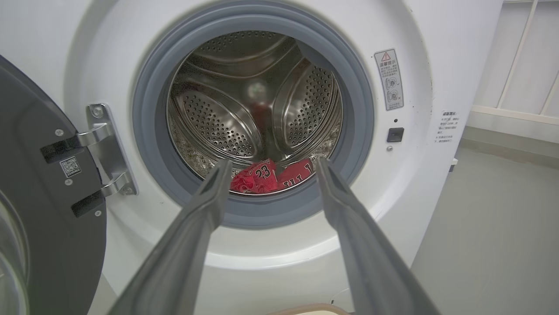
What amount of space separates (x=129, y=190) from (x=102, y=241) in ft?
0.25

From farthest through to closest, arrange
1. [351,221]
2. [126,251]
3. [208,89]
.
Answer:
[208,89] > [126,251] > [351,221]

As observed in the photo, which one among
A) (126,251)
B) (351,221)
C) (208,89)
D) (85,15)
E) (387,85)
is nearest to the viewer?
(351,221)

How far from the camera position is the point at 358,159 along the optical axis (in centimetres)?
33.1

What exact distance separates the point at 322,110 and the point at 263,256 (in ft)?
1.56

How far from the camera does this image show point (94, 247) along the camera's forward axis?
27.3cm

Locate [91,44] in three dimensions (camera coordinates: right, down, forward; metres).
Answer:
(-0.214, -0.123, 0.238)

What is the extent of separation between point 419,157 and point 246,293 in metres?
0.41

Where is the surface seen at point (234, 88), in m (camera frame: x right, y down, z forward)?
(-0.127, -0.188, 0.637)

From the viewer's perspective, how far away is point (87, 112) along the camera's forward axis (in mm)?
270

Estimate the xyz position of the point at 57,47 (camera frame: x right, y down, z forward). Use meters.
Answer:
(-0.243, -0.116, 0.224)

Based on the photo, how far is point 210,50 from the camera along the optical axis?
0.58 metres

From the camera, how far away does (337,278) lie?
431 millimetres

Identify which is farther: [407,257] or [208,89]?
[208,89]

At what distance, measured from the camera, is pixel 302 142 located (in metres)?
0.74

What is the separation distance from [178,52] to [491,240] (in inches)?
40.99

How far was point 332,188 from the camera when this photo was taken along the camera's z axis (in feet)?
0.27

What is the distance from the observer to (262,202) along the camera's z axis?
42.4cm

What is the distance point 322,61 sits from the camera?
11.75 inches

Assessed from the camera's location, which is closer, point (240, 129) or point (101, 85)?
point (101, 85)

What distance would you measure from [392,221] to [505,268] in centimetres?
58.6

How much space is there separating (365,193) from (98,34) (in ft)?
1.40
